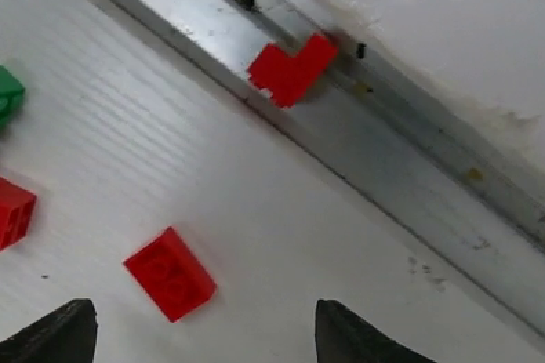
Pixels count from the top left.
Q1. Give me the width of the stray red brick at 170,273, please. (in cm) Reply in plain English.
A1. For the stray red brick at 170,273, the width is 2.4 cm.

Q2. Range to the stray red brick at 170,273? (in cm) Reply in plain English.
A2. From the viewpoint of this photo, the stray red brick at 170,273 is 16.1 cm away.

